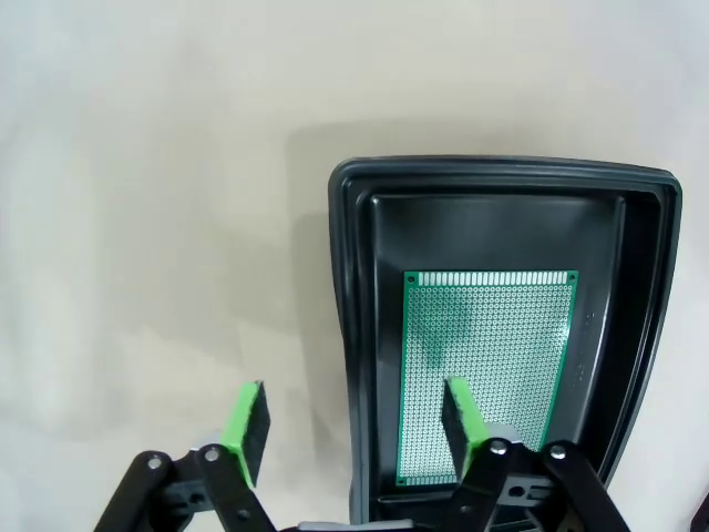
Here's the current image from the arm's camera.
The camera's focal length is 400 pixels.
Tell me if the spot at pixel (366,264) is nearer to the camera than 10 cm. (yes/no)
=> No.
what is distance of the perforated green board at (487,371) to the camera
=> 17.5 cm.
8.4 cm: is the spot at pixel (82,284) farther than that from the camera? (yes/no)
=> Yes.
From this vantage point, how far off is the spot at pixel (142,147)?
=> 15.3 cm.
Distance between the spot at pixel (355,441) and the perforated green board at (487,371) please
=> 7.0 cm.
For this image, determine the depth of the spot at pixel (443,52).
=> 14.1 cm.
